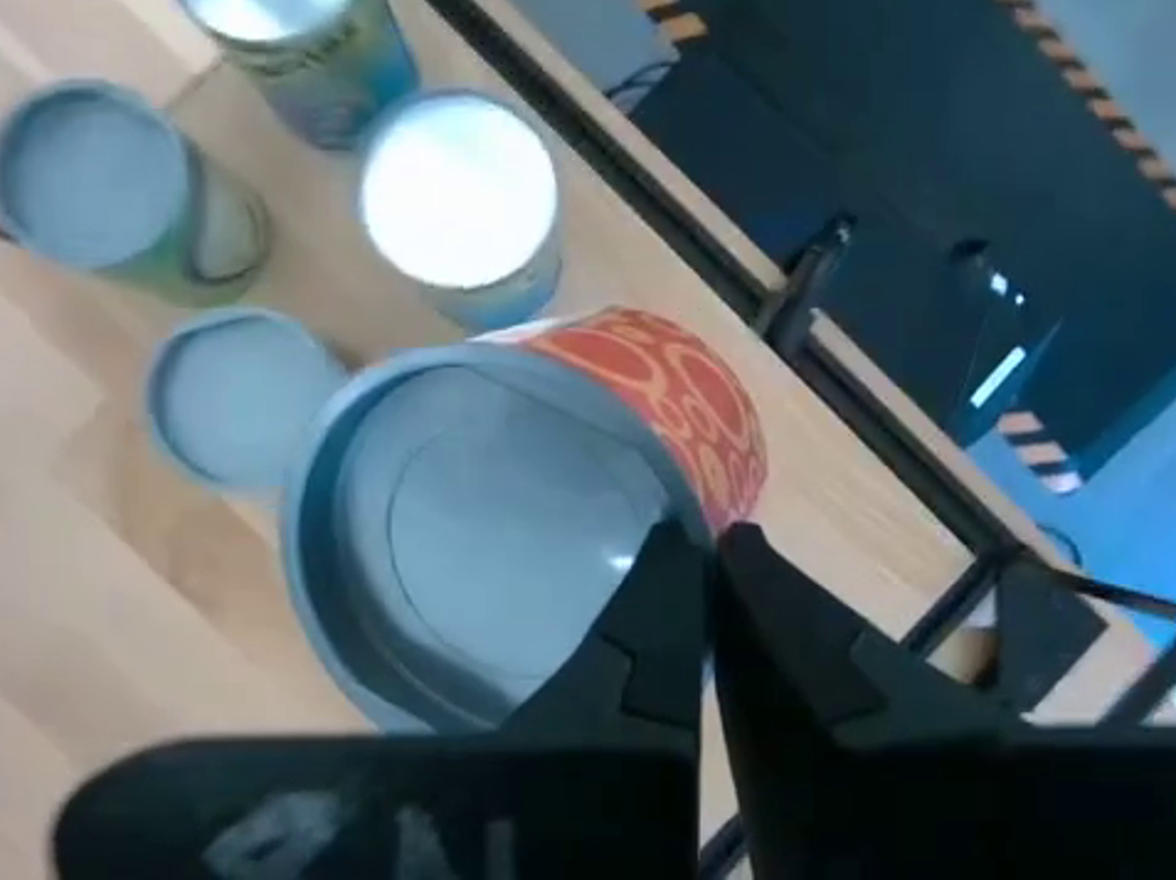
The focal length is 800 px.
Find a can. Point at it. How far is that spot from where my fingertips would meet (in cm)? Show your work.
Where the fingertips would meet: at (698, 569), depth ~ 10.9 cm
Can: at (114, 200), depth ~ 27.3 cm
Ahead = object depth - fingertip depth = 27.3 - 10.9 = 16.4 cm
Right of the fingertips ~ -18.5 cm
Down from the fingertips ~ -9.8 cm
Straight-line distance = sqrt(ahead**2 + right**2 + down**2) = sqrt(16.4**2 + (-18.5)**2 + (-9.8)**2) = 26.6 cm
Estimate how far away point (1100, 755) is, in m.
0.034
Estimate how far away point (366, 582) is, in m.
0.124
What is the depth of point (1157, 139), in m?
1.303
